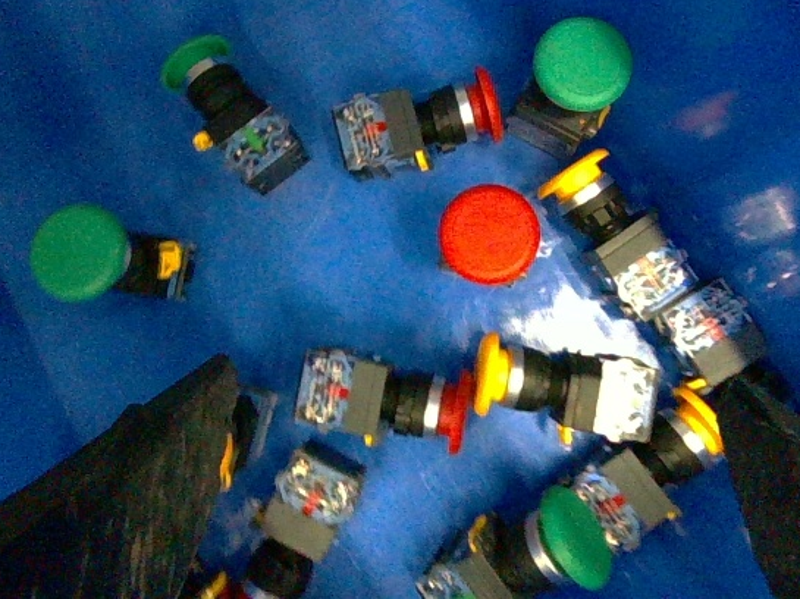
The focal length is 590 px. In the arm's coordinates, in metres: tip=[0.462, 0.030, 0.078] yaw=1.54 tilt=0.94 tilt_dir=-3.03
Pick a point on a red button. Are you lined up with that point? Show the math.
Red button: pixel (489, 228)
Where the gripper would land if it went straight down: (506, 457)
Offset right in the image ≈ 0.000 m
Offset up in the image ≈ 0.075 m
Image right, in the arm's axes = (cos(yaw), sin(yaw)) = (cos(1.54), sin(1.54)) = (0.031, 1.000)
Image up, in the arm's axes = (-sin(yaw), cos(yaw)) = (-1.000, 0.031)
Move = offset right × image right + offset up × image up = 0.000 × (0.031, 1.000) + 0.075 × (-1.000, 0.031) = (-0.075, 0.002) m
Goal = tip + move = (0.462, 0.030) + (-0.075, 0.002) = (0.387, 0.032) m
Length of the move = √((-0.075)² + 0.002²) = 0.075 m
Lined up (within 0.02 m)? 0.075 ≥ 0.02, so no
